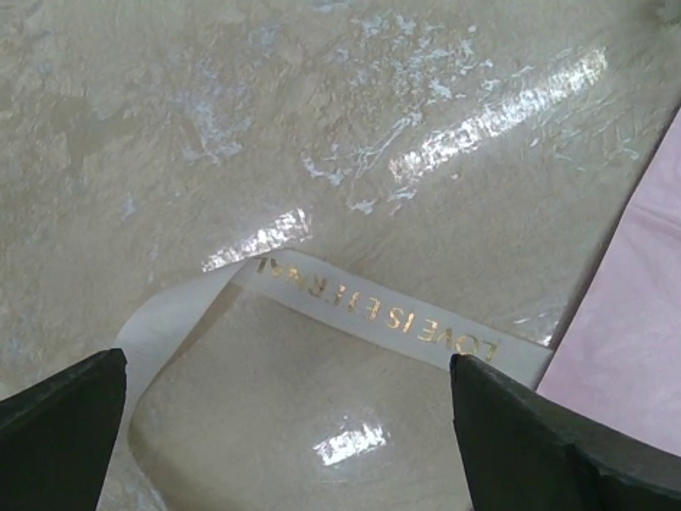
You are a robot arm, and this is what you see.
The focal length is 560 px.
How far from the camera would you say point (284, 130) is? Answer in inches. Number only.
9.8
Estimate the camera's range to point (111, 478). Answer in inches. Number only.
10.4
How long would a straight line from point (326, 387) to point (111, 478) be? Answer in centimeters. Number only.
11.6
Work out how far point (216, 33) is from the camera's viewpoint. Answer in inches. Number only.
9.8
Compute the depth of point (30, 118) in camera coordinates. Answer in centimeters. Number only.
25.8
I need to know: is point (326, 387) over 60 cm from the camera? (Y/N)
N
